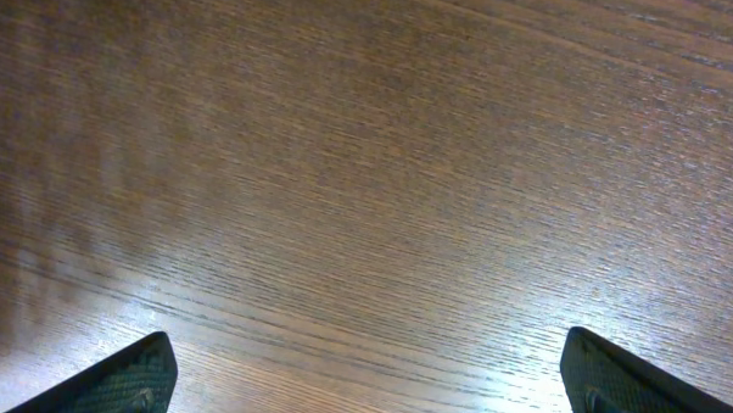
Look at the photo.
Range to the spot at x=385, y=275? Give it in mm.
172
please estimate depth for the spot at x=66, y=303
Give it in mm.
204
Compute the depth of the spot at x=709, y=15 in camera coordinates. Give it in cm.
12.7
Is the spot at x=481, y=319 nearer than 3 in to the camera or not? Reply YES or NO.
NO
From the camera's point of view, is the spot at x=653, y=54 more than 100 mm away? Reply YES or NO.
YES
